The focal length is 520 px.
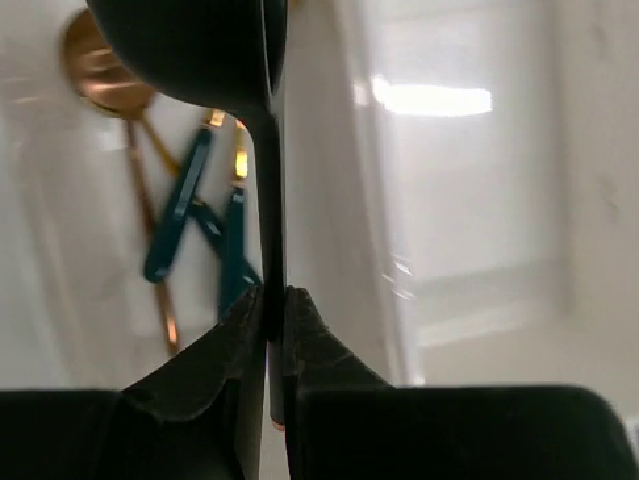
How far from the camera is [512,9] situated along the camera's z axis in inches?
10.91

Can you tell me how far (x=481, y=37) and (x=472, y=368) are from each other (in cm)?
19.1

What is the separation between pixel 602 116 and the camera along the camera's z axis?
0.265 metres

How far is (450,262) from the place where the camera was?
0.300 meters

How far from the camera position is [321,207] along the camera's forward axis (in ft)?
0.934

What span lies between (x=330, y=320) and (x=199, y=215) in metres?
0.096

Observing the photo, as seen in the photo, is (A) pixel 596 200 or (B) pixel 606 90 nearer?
(B) pixel 606 90

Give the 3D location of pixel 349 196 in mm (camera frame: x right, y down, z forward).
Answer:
(14, -21, 250)

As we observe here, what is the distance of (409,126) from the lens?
11.06 inches

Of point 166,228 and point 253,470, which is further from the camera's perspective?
point 166,228

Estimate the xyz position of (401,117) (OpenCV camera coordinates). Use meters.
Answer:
(0.044, -0.066, 0.279)

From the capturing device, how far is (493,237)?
0.986 feet

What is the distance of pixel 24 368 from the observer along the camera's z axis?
288mm

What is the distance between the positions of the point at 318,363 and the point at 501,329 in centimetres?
25.3

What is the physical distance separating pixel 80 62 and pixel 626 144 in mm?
264

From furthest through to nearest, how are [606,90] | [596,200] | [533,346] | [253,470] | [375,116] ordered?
[533,346] → [596,200] → [606,90] → [375,116] → [253,470]

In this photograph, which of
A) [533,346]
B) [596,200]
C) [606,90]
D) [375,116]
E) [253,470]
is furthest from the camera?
[533,346]

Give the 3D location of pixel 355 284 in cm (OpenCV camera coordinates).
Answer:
(1.9, 2.4, 27.5)

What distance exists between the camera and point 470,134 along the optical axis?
0.287m

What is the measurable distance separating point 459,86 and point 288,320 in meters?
0.212

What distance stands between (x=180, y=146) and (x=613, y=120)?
0.219 m

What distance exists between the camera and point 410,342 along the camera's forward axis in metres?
0.209

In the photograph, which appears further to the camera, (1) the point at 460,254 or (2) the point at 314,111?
(1) the point at 460,254
